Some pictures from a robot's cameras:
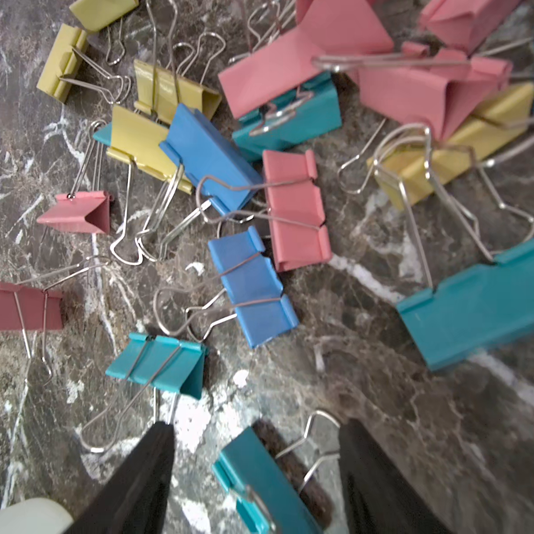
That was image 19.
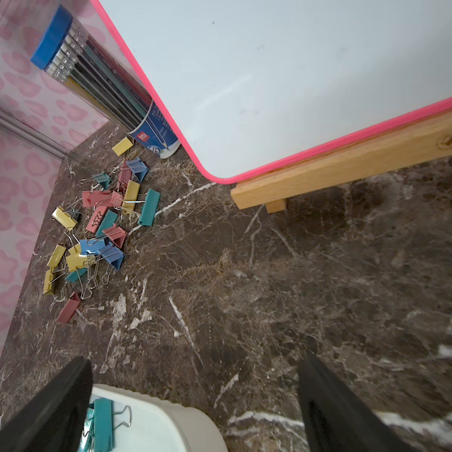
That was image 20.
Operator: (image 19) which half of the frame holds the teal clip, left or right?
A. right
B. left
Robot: B
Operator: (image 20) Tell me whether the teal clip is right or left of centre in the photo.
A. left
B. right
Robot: A
